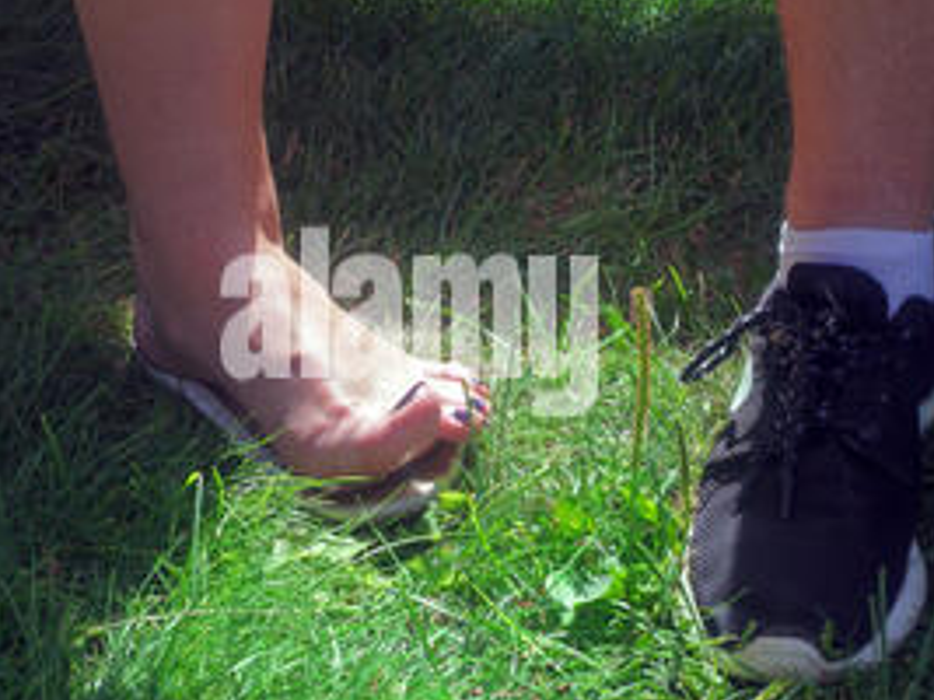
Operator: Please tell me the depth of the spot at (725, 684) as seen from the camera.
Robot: Roughly 107.4 cm
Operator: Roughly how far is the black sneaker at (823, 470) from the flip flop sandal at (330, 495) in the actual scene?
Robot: Roughly 22.4 cm
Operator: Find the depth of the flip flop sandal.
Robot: Roughly 116.1 cm
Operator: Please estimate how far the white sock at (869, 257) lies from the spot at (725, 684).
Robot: Roughly 20.8 cm
